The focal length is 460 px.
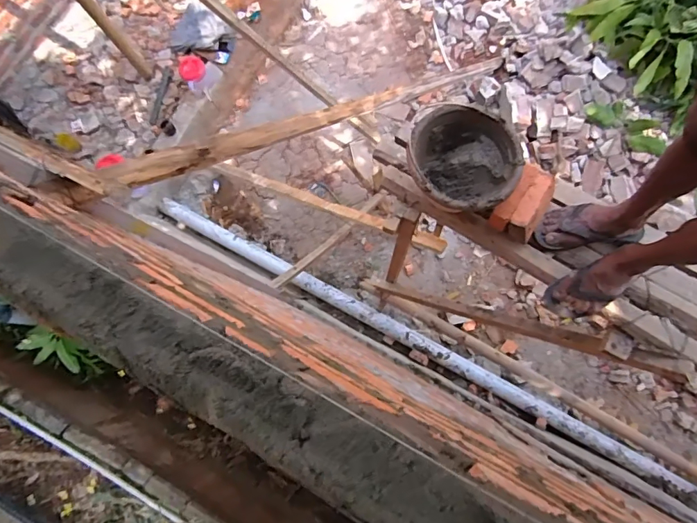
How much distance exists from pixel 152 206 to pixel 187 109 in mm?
554

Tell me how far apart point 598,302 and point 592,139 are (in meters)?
1.704

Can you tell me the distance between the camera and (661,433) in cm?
215.7

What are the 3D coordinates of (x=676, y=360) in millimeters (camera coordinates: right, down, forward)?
(747, 225, 991)

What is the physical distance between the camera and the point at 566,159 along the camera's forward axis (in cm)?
240.5

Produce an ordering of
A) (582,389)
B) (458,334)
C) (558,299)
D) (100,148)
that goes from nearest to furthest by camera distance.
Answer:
1. (558,299)
2. (458,334)
3. (582,389)
4. (100,148)

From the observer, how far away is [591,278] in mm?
989

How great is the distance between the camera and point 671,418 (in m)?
2.173

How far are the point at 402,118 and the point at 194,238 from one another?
1343mm

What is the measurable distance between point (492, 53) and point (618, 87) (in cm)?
71.3

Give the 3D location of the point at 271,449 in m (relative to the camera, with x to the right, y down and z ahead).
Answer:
(-0.061, 0.151, 0.370)

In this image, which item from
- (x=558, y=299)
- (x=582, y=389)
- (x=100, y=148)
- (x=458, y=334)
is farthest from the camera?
(x=100, y=148)

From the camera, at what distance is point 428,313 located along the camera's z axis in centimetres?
187.4

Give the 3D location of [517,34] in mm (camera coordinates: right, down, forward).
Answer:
(957, -1287, 2527)

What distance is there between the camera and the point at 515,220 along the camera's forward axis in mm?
1011

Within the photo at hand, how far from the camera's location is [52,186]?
0.800 m

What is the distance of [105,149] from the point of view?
100.05 inches

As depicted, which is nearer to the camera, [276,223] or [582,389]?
[582,389]

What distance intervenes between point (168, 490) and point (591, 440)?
7.023ft

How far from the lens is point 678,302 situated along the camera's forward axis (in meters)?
1.014

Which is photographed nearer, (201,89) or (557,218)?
(557,218)

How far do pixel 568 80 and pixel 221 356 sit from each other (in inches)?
102.88
